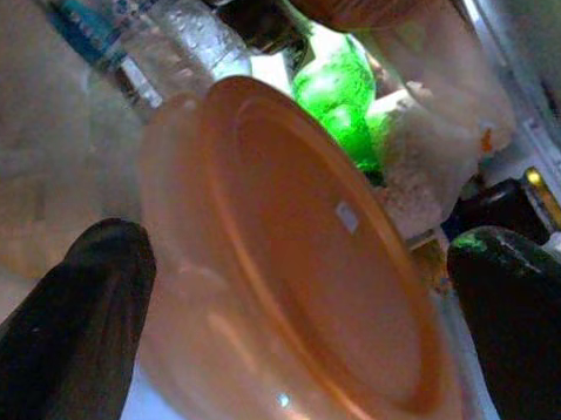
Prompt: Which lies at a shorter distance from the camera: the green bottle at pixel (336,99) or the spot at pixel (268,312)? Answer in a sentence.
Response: Of the green bottle at pixel (336,99) and the spot at pixel (268,312), the shallower in depth is the spot at pixel (268,312).

